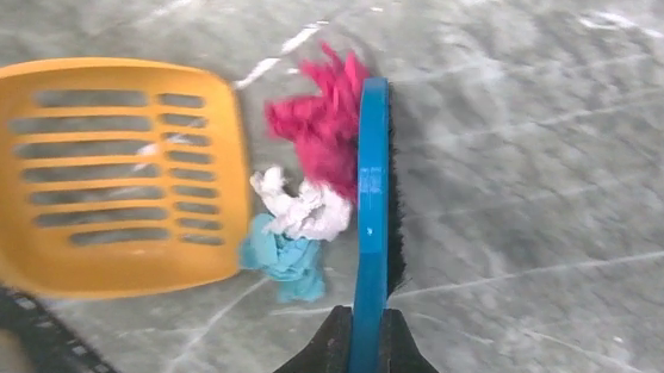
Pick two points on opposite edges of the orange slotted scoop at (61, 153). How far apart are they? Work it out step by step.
Physical size ≈ 10.0 cm
Opposite edges: (61, 60), (61, 296)
Apparent size = 296 - 60 = 236 px
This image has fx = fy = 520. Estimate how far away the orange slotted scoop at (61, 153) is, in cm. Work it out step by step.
Distance = focal length * physical size / apparent size = 520 * 10.0 / 236 = 22.0 cm
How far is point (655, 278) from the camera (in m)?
0.255
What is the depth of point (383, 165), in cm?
15.3
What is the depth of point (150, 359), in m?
0.295
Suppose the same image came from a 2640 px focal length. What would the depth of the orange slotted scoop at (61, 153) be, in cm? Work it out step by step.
Distance = focal length * physical size / apparent size = 2640 * 10.0 / 236 = 111.9 cm
